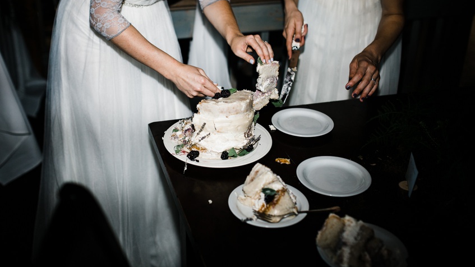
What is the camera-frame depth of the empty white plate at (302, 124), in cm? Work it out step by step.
Edge pixels: (271, 122), (333, 122)
True span across the line of sight ≈ 25.5 cm
Span in pixels = 333 − 271 = 62 px
Focal length ≈ 440 px
Depth = focal length × true span ÷ span in pixels = 440 × 25.5 ÷ 62 = 181.0 cm
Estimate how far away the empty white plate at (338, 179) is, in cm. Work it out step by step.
Edge pixels: (296, 173), (371, 180)
True span across the line of sight ≈ 25.4 cm
Span in pixels = √((371 − 296)² + (180 − 173)²) = 75 px
Depth = focal length × true span ÷ span in pixels = 440 × 25.4 ÷ 75 = 149.0 cm
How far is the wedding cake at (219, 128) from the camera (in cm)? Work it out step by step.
Edge pixels: (170, 136), (257, 136)
True span across the line of sight ≈ 30.6 cm
Span in pixels = 257 − 170 = 87 px
Depth = focal length × true span ÷ span in pixels = 440 × 30.6 ÷ 87 = 154.8 cm
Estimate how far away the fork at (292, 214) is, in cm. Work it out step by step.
Edge pixels: (253, 216), (339, 211)
True span across the line of sight ≈ 24.5 cm
Span in pixels = √((339 − 253)² + (216 − 211)²) = 86 px
Depth = focal length × true span ÷ span in pixels = 440 × 24.5 ÷ 86 = 125.3 cm
